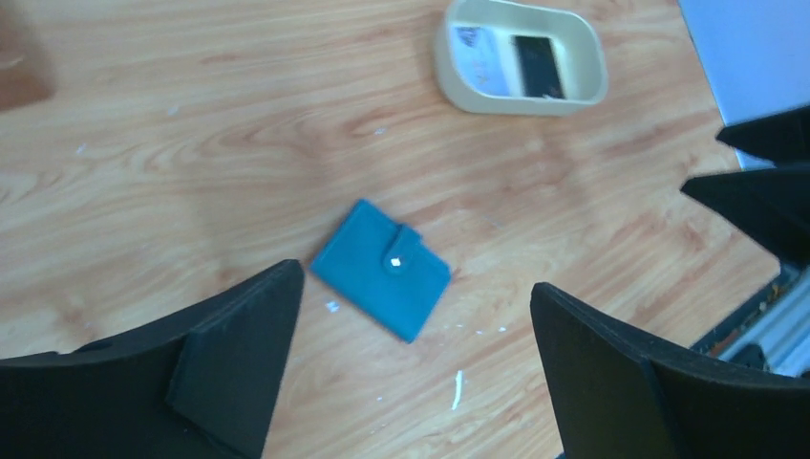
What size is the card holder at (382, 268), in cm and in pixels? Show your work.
True size: about 10.5 cm
Edges: (335, 230), (435, 306)
Size in the image = sqrt((435 - 335)^2 + (306 - 230)^2) = 126 px
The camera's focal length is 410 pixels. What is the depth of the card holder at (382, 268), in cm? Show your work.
Distance = focal length * true size / size in the image = 410 * 10.5 / 126 = 34.2 cm
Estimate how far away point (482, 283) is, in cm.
39.4
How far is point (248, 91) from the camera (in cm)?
33.4
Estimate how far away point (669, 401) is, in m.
0.071
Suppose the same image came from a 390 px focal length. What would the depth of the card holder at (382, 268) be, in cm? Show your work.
Distance = focal length * true size / size in the image = 390 * 10.5 / 126 = 32.5 cm
